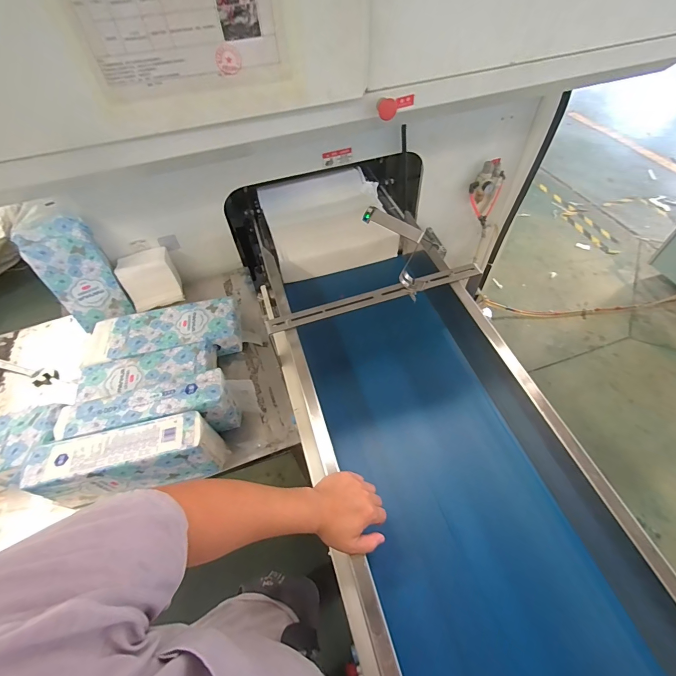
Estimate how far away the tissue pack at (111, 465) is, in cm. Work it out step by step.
Endpoints: (19, 485), (222, 438)
Real size ≈ 46.7 cm
Size in the image = √((222 − 19)² + (485 − 438)²) = 208 px
Focal length ≈ 350 px
Distance = focal length × real size / size in the image = 350 × 46.7 / 208 = 78.6 cm
